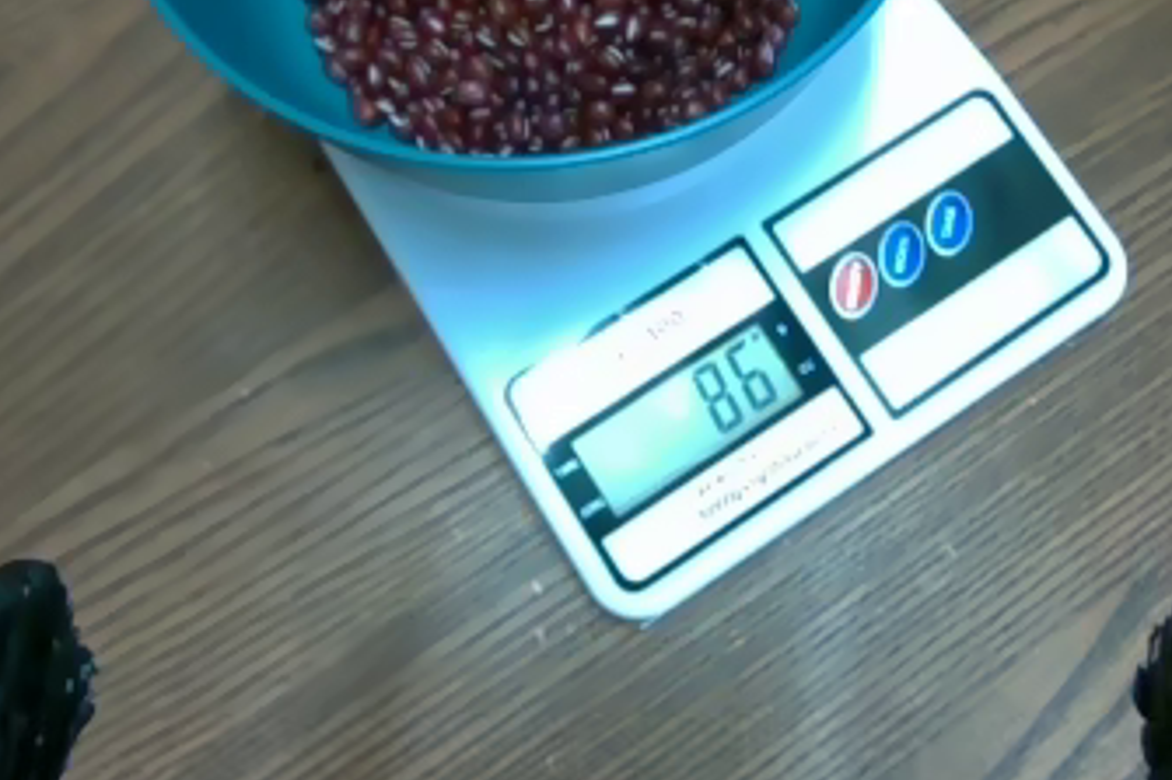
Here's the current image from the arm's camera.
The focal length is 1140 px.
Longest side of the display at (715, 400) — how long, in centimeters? My estimate is 5.1 centimeters.
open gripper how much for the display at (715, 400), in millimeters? Around 20 millimeters, I'd say.
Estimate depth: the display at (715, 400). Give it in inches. It's 10.3 inches away.
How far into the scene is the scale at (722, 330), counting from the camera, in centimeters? Maybe 26.7 centimeters.
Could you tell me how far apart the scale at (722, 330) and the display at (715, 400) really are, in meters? It comes to 0.016 meters.
